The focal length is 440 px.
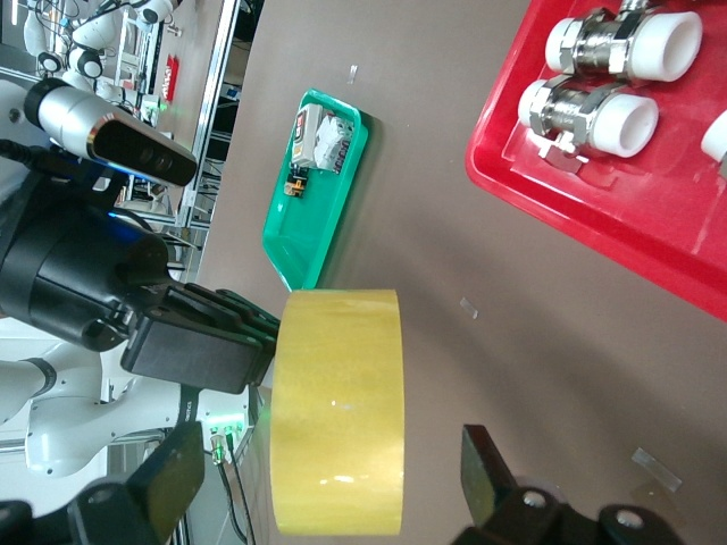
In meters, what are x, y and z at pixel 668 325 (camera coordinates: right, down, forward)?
(0.212, 0.036, 0.305)

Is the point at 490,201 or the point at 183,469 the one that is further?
the point at 490,201

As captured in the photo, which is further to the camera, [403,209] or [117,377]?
[117,377]

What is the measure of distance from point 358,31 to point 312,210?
0.32 m

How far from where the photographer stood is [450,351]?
0.48 meters

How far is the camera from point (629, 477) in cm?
31.6

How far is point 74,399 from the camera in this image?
2.626 ft

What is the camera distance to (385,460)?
0.526 feet

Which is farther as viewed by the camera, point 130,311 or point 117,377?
point 117,377

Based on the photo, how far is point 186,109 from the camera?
7.212 feet

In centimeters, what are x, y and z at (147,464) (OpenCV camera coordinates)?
(-6.1, 5.3, 12.2)

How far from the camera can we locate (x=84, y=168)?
0.702ft

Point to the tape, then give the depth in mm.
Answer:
(339, 409), 164 mm

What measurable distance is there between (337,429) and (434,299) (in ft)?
1.19

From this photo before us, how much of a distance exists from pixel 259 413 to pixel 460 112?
28.41 inches

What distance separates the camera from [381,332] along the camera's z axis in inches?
6.99

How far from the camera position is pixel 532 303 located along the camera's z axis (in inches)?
15.78

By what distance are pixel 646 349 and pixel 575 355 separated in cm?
5.6
